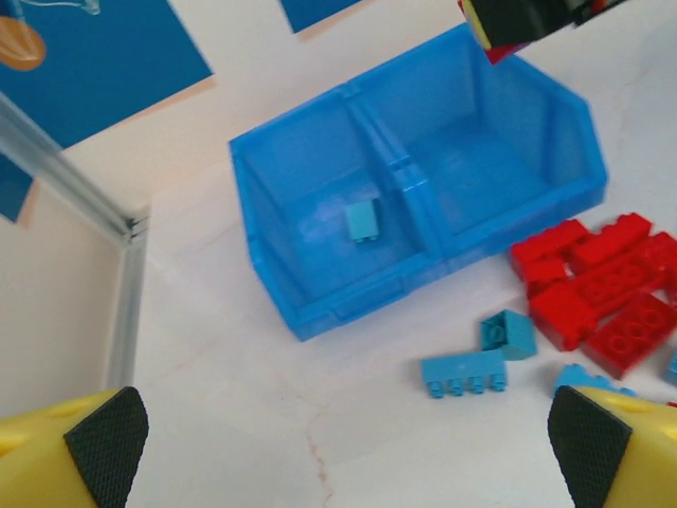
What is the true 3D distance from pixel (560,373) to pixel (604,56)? In the real scene, pixel (560,373) and pixel (604,56) are separated by 42.4 centimetres, point to point.
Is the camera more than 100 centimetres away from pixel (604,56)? No.
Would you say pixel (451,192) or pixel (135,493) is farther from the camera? Looking at pixel (451,192) and pixel (135,493), the one further back is pixel (451,192).
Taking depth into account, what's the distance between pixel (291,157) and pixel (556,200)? Measured point to point, pixel (291,157) and pixel (556,200) are 29.4 centimetres apart.
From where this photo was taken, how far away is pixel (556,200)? Measured from the camera, pixel (556,200) is 35.5 centimetres away.
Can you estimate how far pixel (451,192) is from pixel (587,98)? From pixel (587,98) to pixel (451,192) it is 20.2 centimetres.
